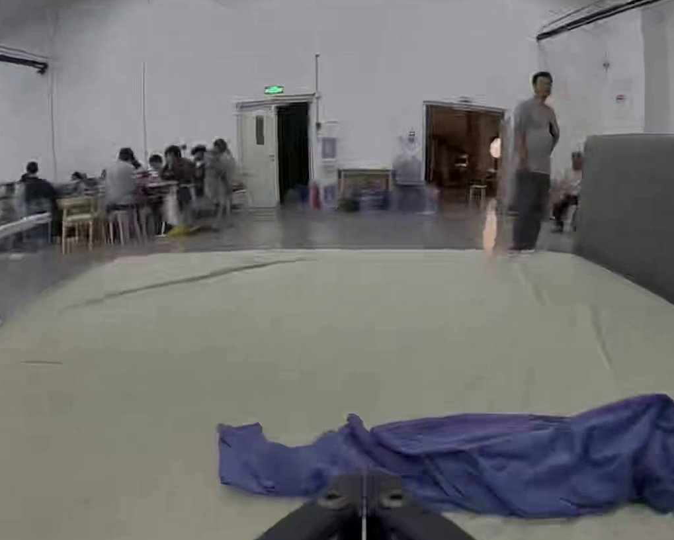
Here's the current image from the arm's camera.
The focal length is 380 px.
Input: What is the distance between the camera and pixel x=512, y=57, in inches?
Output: It's roughly 245.6 inches from the lens.
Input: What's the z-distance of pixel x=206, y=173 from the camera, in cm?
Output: I'd estimate 464.3 centimeters.
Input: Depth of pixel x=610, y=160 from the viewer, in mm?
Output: Estimated at 1101 millimeters.
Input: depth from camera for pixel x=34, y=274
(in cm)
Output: It's about 335.4 centimeters away.
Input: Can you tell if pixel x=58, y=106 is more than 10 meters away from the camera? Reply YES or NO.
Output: NO
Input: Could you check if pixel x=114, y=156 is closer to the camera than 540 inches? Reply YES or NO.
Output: YES
